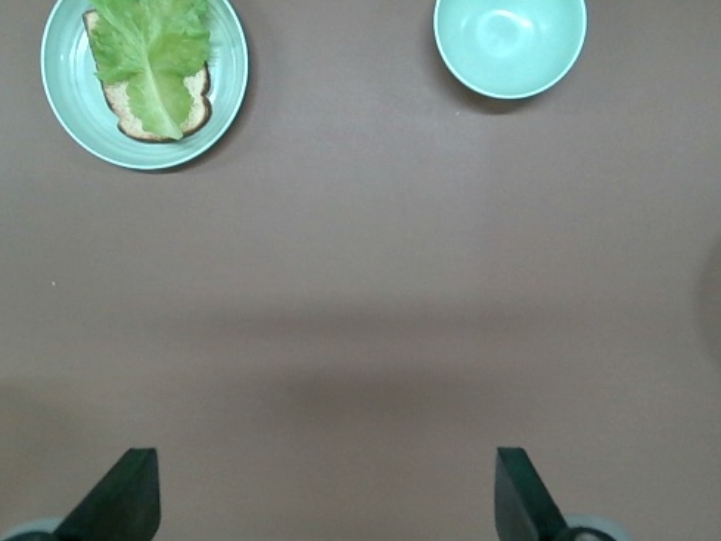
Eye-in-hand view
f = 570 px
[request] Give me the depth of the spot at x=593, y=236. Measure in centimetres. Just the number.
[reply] 56.4
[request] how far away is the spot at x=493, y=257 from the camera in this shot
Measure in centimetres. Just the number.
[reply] 57.0
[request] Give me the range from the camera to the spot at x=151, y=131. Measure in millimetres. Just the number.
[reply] 526
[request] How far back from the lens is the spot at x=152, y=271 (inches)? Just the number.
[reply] 23.0
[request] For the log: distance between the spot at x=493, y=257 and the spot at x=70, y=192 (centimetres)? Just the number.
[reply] 43.3
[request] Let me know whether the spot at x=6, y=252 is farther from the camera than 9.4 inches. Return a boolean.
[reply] true
